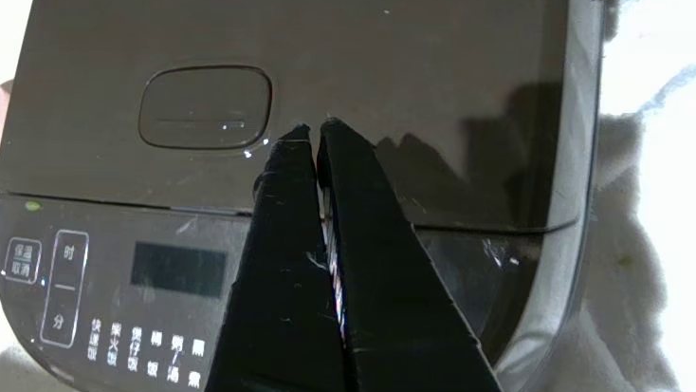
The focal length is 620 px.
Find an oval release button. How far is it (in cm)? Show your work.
Location: (205, 107)
Edge pixels: (205, 65), (205, 151)
Size in the image = 151 - 65 = 86 px
Physical size ≈ 3.4 cm
Depth = focal length * physical size / size in the image = 620 * 3.4 / 86 = 24.5 cm
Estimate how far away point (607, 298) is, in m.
0.322
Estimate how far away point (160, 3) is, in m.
0.258
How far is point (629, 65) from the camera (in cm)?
34.4
